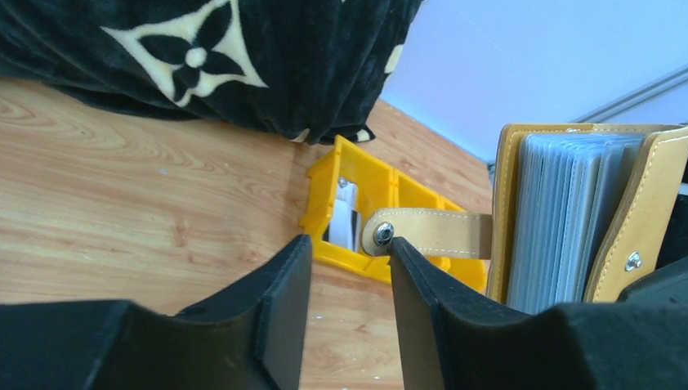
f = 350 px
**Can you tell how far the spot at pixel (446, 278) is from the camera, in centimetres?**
Somewhere near 9.6 cm.

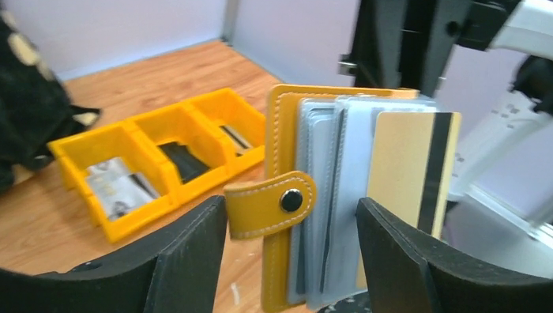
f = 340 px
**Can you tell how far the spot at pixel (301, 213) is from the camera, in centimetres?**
Somewhere near 13.8 cm.

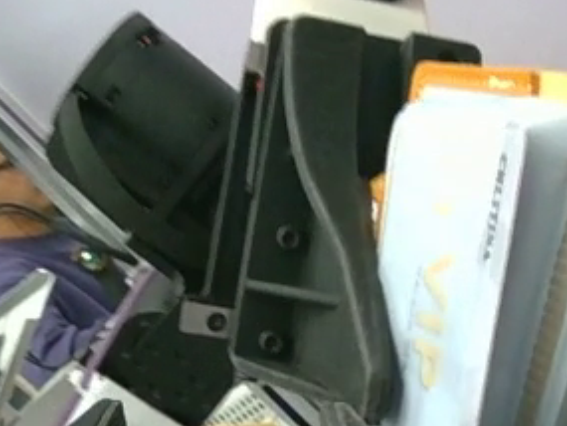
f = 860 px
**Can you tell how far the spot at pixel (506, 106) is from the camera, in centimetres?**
Somewhere near 15.0 cm.

